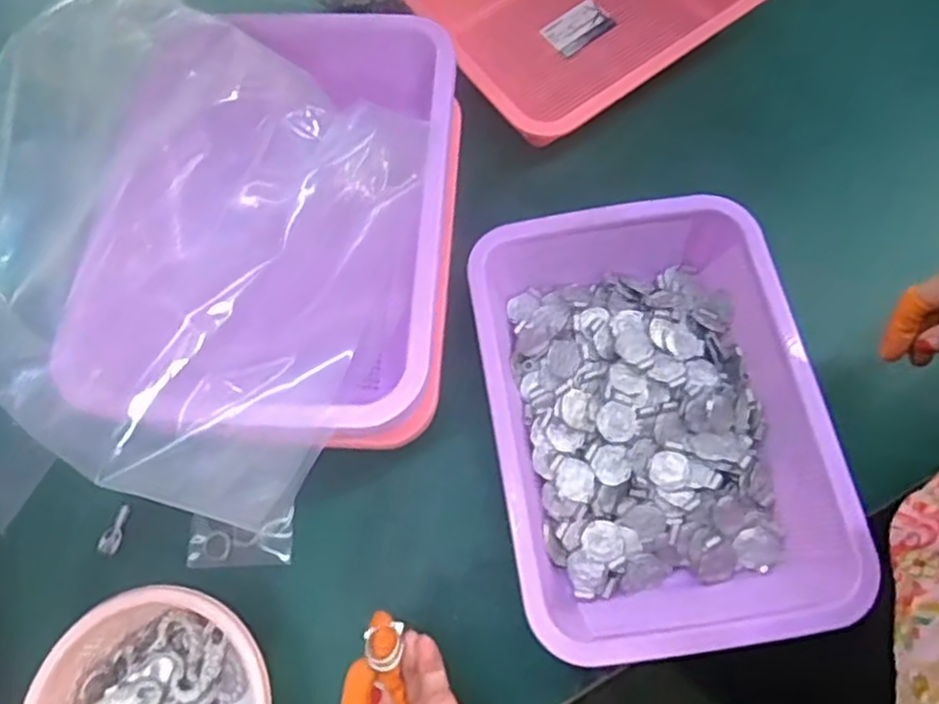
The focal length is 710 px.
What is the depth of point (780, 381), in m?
0.49
